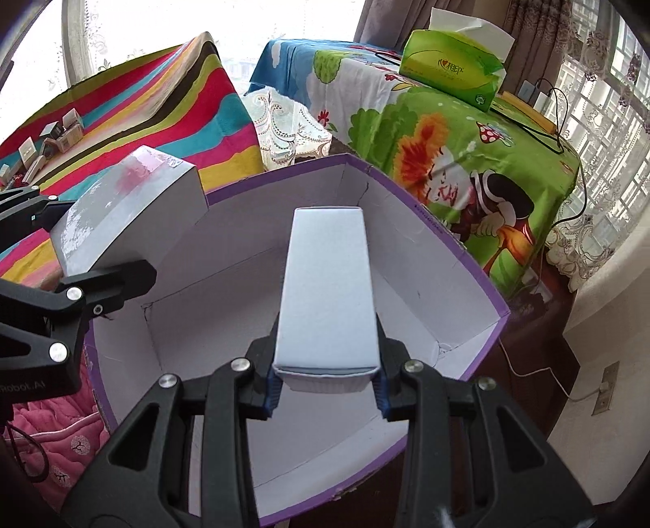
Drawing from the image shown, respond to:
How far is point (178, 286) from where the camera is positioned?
0.836ft

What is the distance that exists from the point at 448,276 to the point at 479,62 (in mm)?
276

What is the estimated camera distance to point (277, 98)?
658mm

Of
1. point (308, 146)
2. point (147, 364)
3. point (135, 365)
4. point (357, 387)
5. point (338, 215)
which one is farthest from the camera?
point (308, 146)

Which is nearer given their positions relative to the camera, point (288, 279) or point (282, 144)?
point (288, 279)

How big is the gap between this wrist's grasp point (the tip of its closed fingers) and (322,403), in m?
0.14

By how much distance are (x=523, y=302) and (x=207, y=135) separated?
61.45 inches

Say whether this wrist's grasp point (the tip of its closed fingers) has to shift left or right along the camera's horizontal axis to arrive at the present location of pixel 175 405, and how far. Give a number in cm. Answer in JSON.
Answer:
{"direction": "left", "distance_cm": 4.7}

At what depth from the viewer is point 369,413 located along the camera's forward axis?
0.21 m

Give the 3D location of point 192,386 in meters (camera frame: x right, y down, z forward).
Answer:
(-0.046, 0.045, 0.066)

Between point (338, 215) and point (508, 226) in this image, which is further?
point (508, 226)

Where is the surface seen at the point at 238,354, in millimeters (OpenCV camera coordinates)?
(-93, 105, 229)

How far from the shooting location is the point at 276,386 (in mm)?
75

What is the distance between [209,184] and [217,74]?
0.20 meters

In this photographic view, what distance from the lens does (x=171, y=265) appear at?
0.23m

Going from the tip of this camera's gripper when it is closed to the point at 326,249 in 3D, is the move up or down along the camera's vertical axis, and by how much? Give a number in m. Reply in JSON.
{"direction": "up", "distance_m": 0.038}

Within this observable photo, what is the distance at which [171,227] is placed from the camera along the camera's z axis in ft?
0.35

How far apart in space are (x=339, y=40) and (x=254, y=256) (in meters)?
0.76

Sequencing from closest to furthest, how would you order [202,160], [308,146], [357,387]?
[357,387], [202,160], [308,146]

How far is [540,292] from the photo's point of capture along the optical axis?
109.4cm

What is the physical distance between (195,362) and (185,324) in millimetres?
46

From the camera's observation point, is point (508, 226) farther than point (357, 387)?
Yes

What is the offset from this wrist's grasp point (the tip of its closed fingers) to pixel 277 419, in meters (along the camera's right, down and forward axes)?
(-0.051, 0.124, 0.067)

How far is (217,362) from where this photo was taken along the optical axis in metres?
0.22

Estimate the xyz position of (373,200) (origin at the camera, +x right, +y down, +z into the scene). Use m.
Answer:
(0.051, -0.059, 0.278)

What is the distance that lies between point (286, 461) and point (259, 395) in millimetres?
186

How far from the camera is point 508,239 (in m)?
0.20
